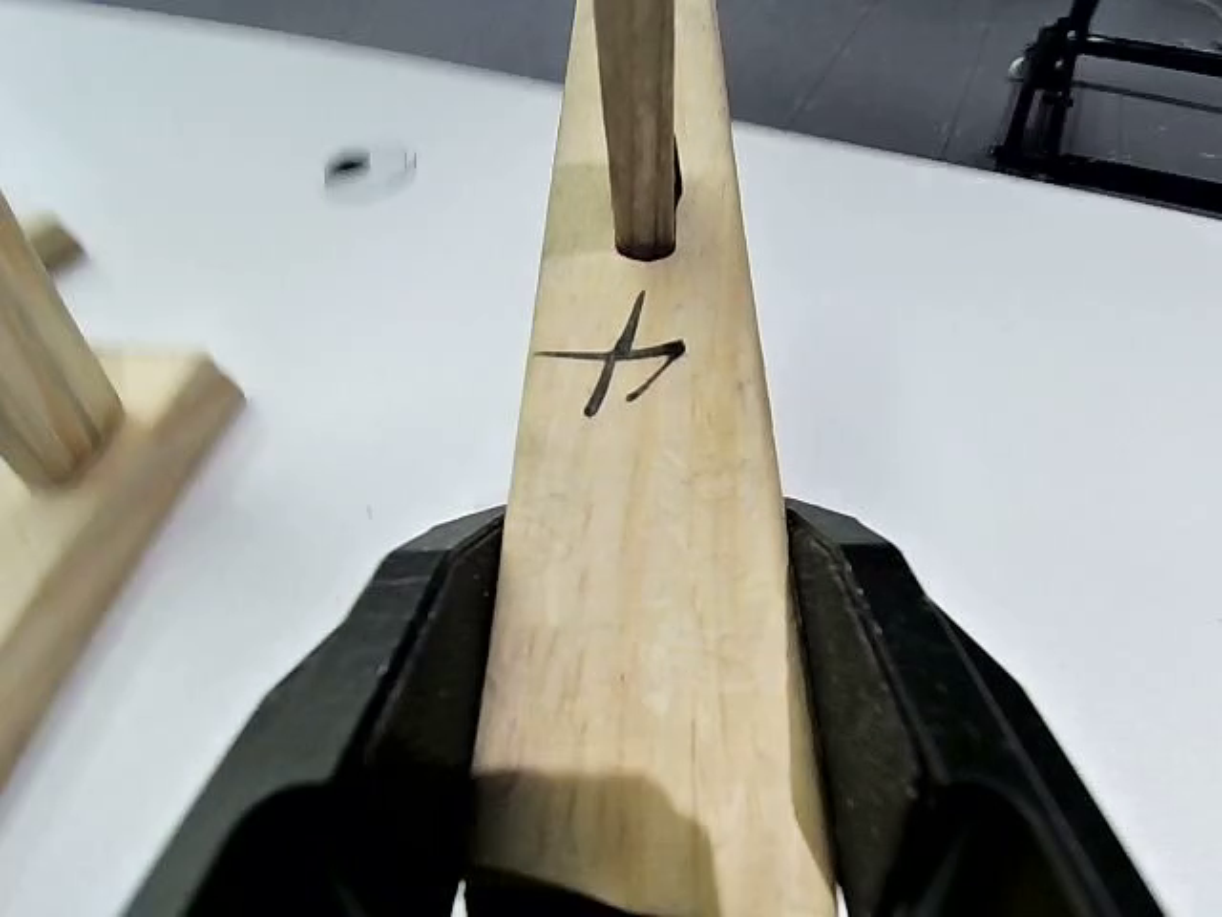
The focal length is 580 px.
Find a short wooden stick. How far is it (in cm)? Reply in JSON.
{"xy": [634, 29], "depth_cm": 8.5}
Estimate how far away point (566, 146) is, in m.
0.134
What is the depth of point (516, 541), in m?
0.089
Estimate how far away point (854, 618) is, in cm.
6.6
